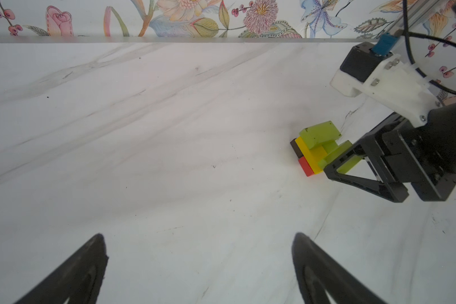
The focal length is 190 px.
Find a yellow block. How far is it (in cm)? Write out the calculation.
Pixel: (314, 154)
Edges: (304, 157), (322, 146)
Apparent size = √((322 - 304)² + (157 - 146)²) = 21 px
True size ≈ 3.3 cm
Depth = focal length · true size / apparent size = 190 · 3.3 / 21 = 29.9 cm
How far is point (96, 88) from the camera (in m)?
0.334
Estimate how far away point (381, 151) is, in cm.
18.2
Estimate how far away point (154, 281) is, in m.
0.219
